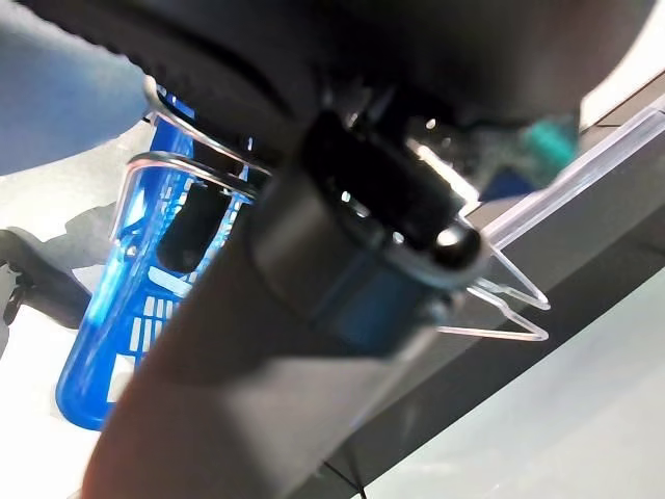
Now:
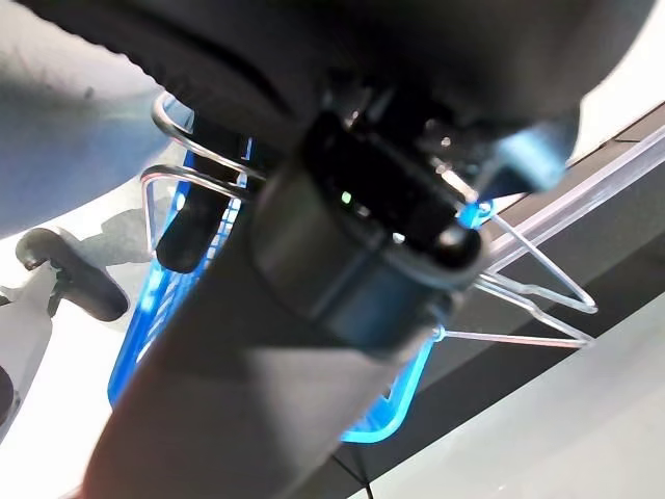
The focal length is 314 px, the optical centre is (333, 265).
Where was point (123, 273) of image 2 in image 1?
[90, 277]
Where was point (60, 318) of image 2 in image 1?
[19, 325]
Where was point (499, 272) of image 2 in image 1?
hidden
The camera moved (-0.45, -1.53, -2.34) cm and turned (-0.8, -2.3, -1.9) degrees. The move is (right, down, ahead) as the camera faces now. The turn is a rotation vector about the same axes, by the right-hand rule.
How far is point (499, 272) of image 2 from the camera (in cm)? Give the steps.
In image 1: hidden, so can't triangulate
Depth by eye ≈ 46.9 cm
